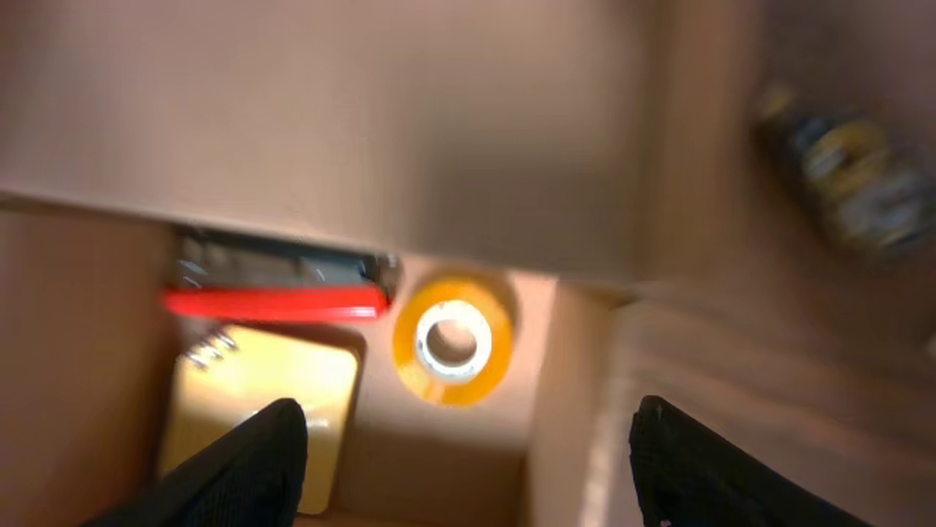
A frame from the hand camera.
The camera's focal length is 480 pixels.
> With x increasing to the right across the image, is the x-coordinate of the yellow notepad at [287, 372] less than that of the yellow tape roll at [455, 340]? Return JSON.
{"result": "yes"}
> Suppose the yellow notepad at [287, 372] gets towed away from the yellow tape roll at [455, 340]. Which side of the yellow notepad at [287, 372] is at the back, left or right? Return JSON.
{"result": "right"}
